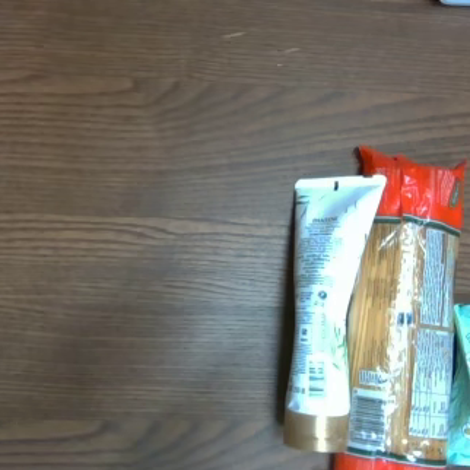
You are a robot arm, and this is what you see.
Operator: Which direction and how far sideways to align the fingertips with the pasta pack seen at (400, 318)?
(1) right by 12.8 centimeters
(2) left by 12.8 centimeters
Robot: (1) right by 12.8 centimeters
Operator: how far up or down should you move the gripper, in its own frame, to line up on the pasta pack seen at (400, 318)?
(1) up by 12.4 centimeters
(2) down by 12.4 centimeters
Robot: (2) down by 12.4 centimeters
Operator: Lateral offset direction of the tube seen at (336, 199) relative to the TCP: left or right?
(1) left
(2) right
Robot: (2) right
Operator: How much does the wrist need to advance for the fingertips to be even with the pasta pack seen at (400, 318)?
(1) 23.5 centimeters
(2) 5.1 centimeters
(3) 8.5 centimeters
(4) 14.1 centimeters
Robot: (1) 23.5 centimeters
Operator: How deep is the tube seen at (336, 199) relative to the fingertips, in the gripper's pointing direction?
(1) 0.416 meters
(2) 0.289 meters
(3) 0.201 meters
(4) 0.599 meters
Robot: (2) 0.289 meters
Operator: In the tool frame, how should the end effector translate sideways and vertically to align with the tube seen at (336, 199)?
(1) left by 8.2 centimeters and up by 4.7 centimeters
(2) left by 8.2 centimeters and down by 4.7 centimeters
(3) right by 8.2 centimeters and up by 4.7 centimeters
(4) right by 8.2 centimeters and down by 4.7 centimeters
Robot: (4) right by 8.2 centimeters and down by 4.7 centimeters
